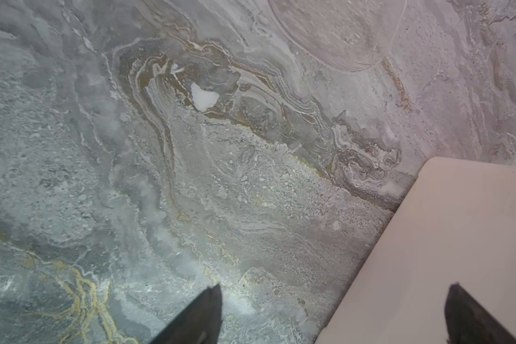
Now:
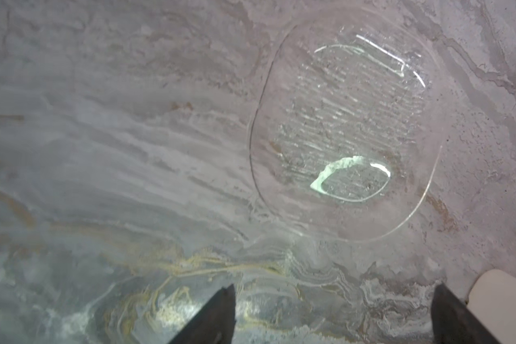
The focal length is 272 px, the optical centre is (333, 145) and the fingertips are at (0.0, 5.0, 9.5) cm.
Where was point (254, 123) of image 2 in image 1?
out of view
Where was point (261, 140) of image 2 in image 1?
out of view
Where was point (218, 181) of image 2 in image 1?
out of view
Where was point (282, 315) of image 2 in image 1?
[267, 126]
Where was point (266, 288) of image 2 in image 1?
[257, 96]
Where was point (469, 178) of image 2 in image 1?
[422, 69]
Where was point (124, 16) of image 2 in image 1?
out of view
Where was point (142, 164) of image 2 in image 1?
out of view
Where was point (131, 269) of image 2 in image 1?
[154, 32]
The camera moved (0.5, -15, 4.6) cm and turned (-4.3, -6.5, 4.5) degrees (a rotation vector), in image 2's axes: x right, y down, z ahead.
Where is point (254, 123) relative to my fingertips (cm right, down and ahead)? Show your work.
Same point in image 1: out of view, so can't triangulate
Estimated depth ≈ 17.3 cm
Right of the camera = (x - centre x) · depth / focal length = (254 - 333) · 17.3 / 272 = -5.0 cm
Down from the camera = (y - centre y) · depth / focal length = (123 - 145) · 17.3 / 272 = -1.4 cm
From the fingertips = (right, down, depth) - fingertips = (-5.0, -1.4, 17.3) - (0.0, 5.0, 9.5) = (-5.0, -6.4, 7.8) cm
Between the fingers? no
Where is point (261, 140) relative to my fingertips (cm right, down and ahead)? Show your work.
Same point in image 1: out of view, so can't triangulate
Estimated depth ≈ 17.7 cm
Right of the camera = (x - centre x) · depth / focal length = (261 - 333) · 17.7 / 272 = -4.7 cm
Down from the camera = (y - centre y) · depth / focal length = (140 - 145) · 17.7 / 272 = -0.3 cm
From the fingertips = (right, down, depth) - fingertips = (-4.7, -0.3, 17.7) - (0.0, 5.0, 9.5) = (-4.7, -5.3, 8.2) cm
Between the fingers? no
